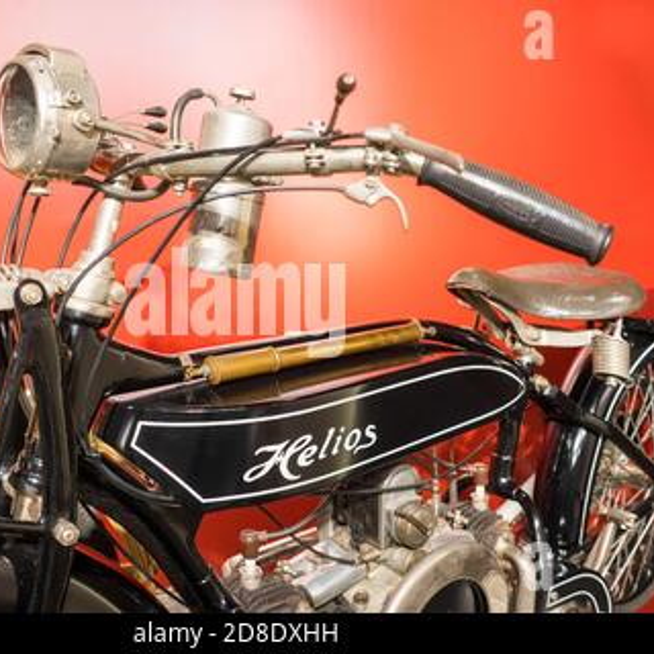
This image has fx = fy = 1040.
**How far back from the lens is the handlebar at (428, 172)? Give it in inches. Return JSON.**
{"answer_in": 40.0}

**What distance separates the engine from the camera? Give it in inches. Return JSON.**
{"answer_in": 51.7}

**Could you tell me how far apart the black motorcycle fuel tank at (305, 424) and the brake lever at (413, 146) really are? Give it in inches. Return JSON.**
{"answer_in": 13.3}

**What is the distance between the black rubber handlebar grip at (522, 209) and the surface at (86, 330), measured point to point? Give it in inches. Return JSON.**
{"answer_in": 17.7}

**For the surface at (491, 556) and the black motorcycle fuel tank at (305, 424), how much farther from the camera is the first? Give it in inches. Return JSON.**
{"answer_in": 7.7}

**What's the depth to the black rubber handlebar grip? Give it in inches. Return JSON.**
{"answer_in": 40.0}

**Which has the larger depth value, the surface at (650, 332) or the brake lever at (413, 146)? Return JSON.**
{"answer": "surface at (650, 332)"}

